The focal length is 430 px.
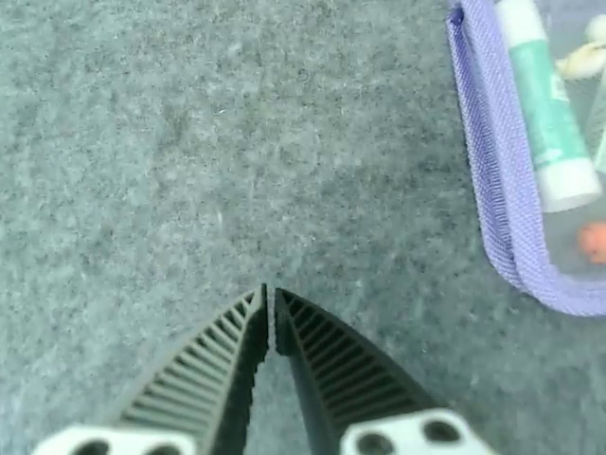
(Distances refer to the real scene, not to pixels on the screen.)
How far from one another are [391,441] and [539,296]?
0.094m

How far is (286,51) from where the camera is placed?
0.183 metres

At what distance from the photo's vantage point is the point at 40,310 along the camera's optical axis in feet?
0.515

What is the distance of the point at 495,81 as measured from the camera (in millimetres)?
154

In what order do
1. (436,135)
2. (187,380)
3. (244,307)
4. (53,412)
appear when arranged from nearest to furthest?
(187,380) < (244,307) < (53,412) < (436,135)

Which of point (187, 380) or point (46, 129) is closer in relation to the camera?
point (187, 380)

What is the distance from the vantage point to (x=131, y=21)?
7.53 inches

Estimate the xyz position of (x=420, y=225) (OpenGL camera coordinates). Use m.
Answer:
(0.045, 0.001, -0.160)

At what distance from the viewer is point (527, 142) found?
5.82 inches

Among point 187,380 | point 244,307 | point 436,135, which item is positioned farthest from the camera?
point 436,135

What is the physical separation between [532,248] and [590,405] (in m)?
0.057

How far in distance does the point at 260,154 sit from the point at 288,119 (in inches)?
0.73

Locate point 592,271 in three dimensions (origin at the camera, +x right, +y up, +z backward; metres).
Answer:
(0.105, -0.016, -0.154)

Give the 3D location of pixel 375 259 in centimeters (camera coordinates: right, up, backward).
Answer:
(2.7, -1.2, -15.7)

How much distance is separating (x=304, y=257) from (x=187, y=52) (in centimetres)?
10.4

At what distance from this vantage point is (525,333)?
0.149 meters

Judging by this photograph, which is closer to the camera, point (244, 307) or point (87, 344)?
point (244, 307)

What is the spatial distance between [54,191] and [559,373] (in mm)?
197

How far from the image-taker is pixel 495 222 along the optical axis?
0.516ft

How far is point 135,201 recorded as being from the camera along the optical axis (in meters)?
0.168

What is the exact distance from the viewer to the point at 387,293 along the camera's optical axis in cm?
15.4

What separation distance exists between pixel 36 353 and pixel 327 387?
11.9 cm
